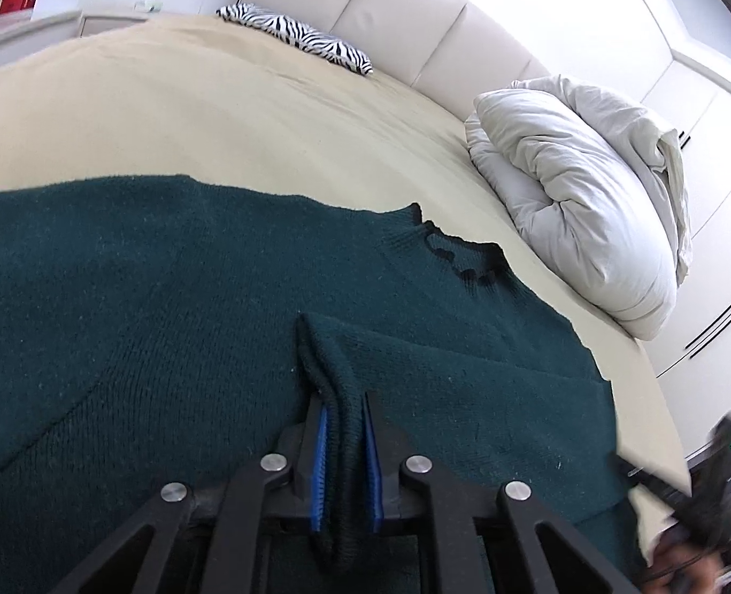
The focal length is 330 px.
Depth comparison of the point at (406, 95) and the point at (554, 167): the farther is the point at (406, 95).
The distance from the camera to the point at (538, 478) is 144 millimeters.
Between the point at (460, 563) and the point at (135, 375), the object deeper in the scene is the point at (135, 375).
